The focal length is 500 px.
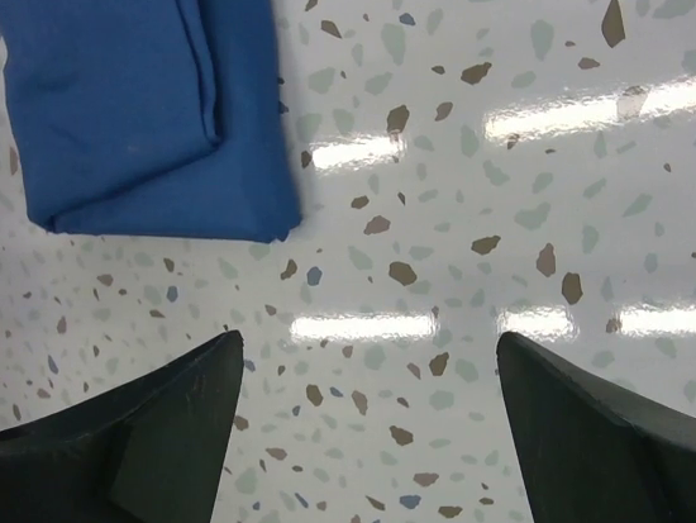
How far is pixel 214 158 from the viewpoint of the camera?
13.76 inches

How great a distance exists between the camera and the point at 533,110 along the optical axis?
0.298 metres

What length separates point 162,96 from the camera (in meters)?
0.342

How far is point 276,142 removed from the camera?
0.352 meters

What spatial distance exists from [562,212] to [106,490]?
289 mm

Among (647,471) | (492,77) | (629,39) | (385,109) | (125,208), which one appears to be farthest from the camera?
(125,208)

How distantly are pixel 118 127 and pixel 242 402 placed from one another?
241 millimetres

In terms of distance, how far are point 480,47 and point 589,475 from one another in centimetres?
28.1

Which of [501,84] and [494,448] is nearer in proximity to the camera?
[501,84]

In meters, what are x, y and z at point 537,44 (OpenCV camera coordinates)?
(0.111, -0.127, 0.291)

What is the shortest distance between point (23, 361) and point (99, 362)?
4.75 inches

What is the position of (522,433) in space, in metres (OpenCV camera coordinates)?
(0.044, 0.044, 0.123)

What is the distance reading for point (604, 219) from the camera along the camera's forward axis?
11.48 inches

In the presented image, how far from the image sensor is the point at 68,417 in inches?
3.36

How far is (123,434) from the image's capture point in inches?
3.11

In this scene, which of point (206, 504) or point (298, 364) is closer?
point (206, 504)

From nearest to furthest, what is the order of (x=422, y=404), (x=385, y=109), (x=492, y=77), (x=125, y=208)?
(x=492, y=77)
(x=385, y=109)
(x=422, y=404)
(x=125, y=208)

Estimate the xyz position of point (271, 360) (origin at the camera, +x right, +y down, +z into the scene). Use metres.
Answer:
(-0.063, 0.082, 0.414)

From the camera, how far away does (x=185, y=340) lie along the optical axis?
45.1cm

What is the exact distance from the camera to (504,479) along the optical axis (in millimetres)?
348

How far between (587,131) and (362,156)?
0.145 meters

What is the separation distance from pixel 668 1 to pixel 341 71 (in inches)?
7.69

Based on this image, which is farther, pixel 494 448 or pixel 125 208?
pixel 125 208
